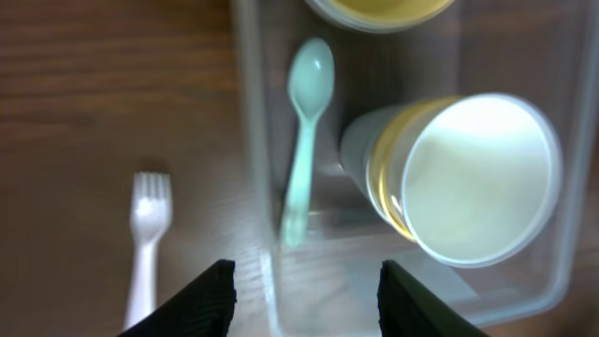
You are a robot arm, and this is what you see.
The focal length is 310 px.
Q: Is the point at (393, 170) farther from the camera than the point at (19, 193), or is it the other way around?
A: point at (19, 193)
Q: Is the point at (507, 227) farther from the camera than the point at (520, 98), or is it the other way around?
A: point at (520, 98)
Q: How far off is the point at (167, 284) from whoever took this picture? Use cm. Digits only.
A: 25.1
